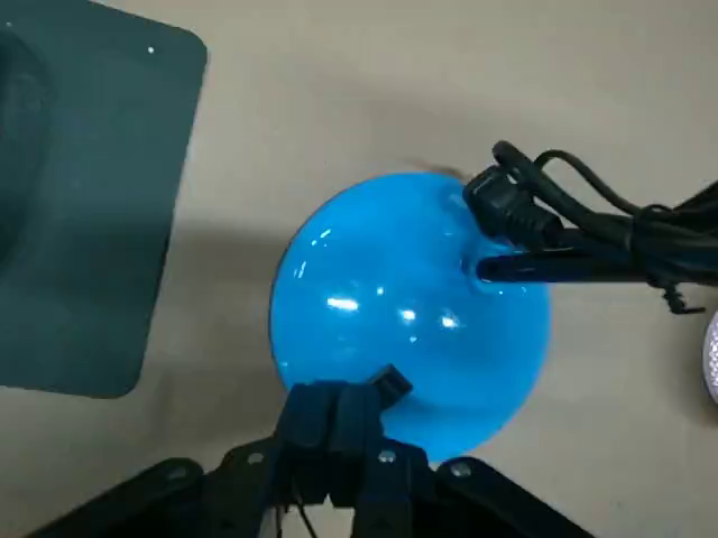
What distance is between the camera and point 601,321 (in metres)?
0.238

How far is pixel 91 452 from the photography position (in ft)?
0.595

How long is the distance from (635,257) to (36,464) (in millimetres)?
231

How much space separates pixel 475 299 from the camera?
8.19 inches

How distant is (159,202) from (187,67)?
0.200 ft

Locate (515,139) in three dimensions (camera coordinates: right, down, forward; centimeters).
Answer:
(8.0, -7.0, 22.7)

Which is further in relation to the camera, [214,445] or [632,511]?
[632,511]

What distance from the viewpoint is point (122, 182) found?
0.600 feet

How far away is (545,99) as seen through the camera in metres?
0.231

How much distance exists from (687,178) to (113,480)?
1.104ft

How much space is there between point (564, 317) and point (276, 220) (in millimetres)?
160

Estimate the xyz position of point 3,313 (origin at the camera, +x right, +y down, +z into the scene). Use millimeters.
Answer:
(-144, 16, 173)

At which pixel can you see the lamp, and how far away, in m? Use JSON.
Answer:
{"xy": [404, 313], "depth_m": 0.202}

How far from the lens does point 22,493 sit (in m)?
0.176

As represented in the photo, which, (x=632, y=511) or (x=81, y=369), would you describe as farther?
(x=632, y=511)

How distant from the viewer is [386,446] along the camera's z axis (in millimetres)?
105

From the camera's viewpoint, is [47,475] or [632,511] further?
[632,511]

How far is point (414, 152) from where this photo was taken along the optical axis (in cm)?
21.4
